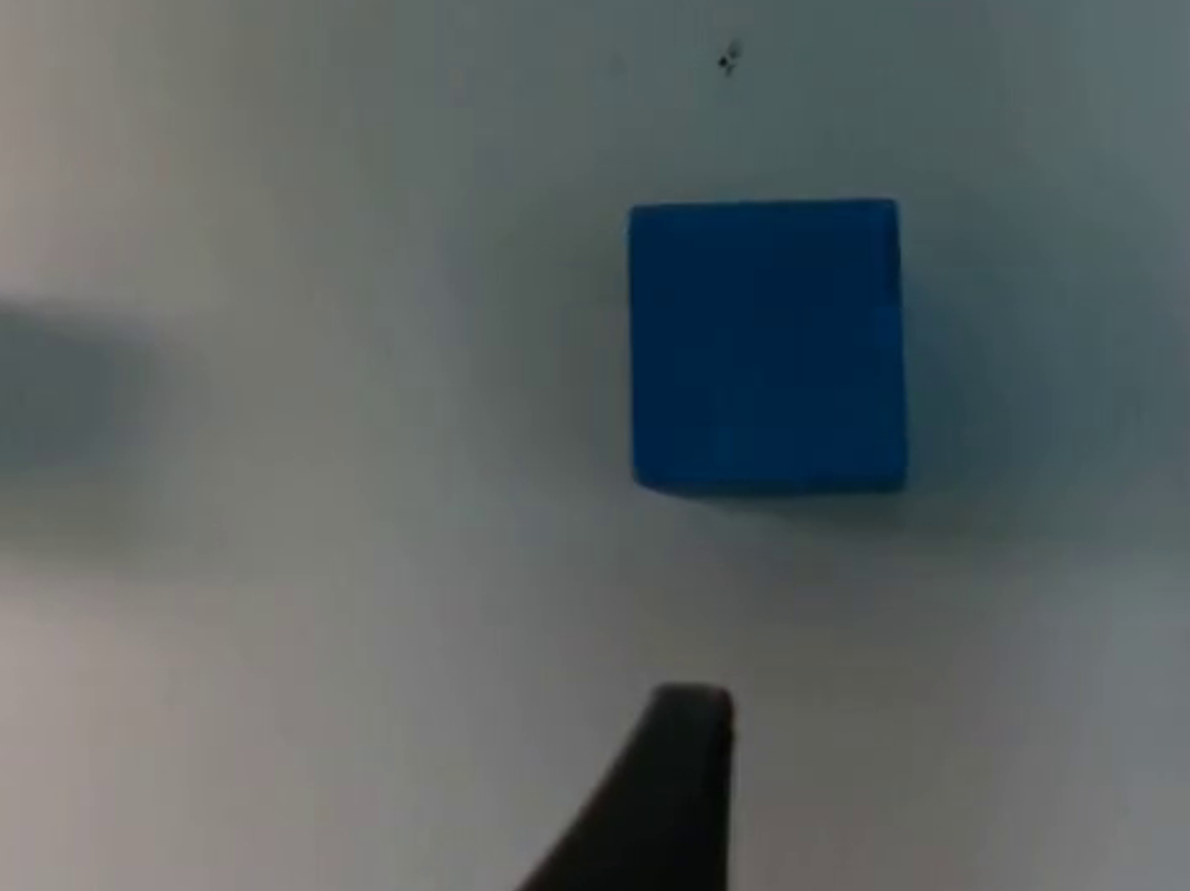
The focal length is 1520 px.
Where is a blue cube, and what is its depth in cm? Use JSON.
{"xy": [769, 315], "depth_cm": 26.7}
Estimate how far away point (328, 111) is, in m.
0.34
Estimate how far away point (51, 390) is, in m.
0.33
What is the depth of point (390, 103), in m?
0.34
